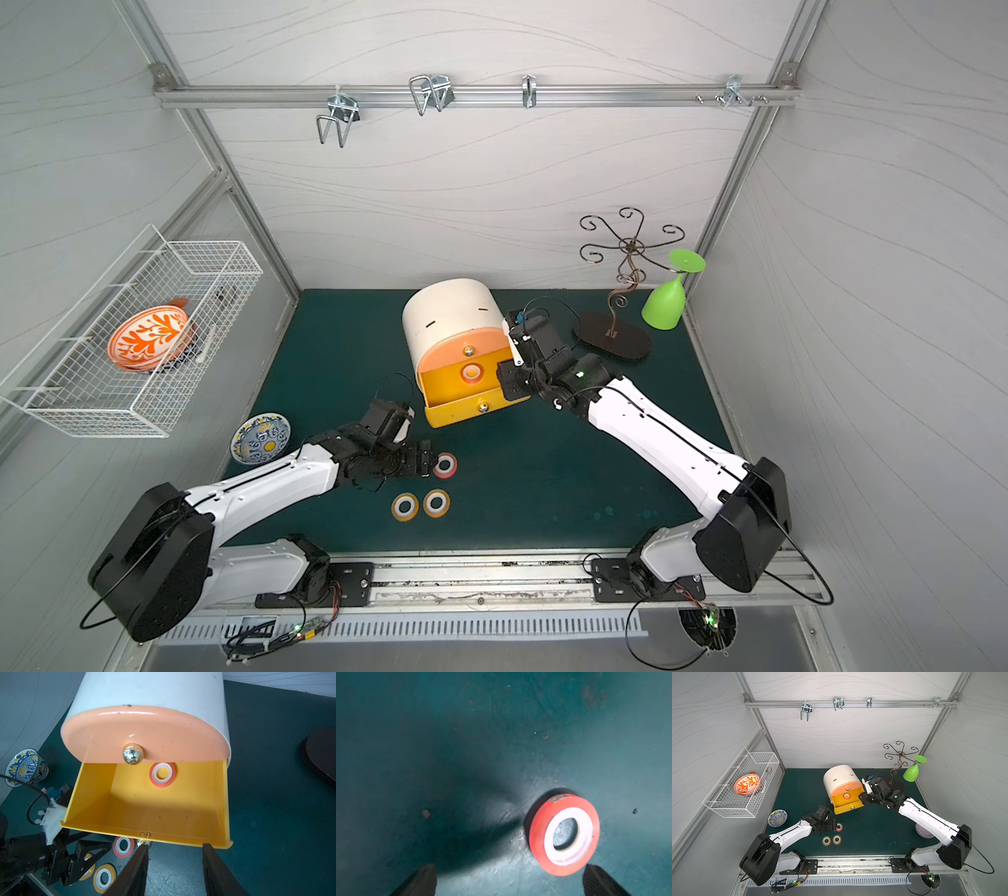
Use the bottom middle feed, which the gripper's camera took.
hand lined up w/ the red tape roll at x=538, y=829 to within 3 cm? Yep
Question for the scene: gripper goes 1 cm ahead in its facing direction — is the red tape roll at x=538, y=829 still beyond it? Yep
